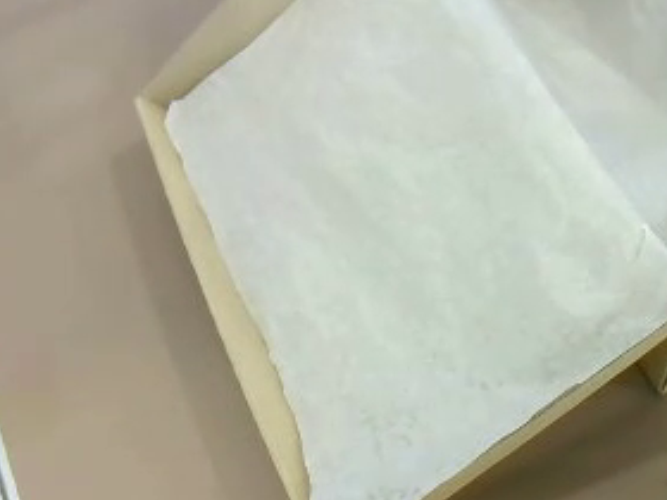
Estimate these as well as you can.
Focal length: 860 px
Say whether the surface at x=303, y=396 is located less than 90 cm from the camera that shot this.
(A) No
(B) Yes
(B)

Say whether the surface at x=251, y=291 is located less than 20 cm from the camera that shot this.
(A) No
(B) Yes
(A)

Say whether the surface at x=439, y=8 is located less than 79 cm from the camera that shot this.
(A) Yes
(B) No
(A)

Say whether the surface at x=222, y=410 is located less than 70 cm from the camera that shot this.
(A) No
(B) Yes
(B)

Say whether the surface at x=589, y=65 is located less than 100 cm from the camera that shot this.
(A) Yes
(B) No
(A)

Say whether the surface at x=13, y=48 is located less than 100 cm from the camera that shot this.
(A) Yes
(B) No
(A)

